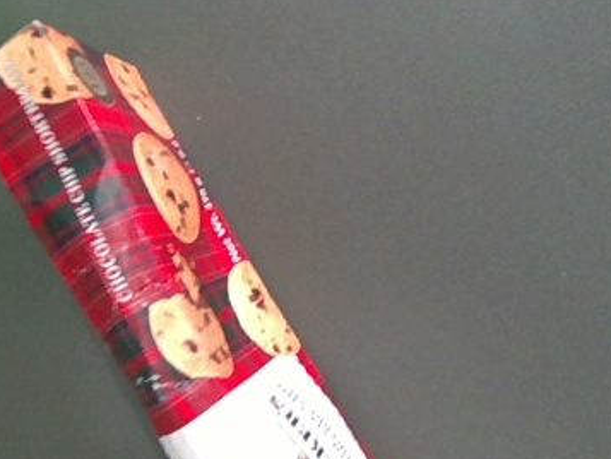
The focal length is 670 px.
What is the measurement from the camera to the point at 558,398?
28.5 cm

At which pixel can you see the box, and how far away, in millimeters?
(165, 298), 215 millimeters

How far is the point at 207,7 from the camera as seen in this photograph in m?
0.298

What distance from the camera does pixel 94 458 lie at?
1.022 feet

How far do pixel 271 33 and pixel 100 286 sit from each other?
0.468ft

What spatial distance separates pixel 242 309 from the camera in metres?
0.270

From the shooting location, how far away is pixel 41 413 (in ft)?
1.030

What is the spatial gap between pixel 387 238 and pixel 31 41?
16.0cm

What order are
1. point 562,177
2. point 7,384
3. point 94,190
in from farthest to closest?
point 7,384 → point 562,177 → point 94,190

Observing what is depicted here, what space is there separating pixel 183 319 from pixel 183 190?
0.069 meters

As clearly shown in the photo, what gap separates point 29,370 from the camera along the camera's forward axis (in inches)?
12.35

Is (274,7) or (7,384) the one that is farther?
(7,384)

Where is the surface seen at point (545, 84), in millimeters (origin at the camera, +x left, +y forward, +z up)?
(-98, 283, 59)

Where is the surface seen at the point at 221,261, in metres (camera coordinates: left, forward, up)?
(0.035, 0.278, -0.014)

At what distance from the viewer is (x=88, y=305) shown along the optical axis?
0.708 feet

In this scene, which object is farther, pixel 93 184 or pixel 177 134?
pixel 177 134

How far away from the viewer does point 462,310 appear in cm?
28.9

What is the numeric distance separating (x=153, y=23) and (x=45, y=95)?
9.4 cm
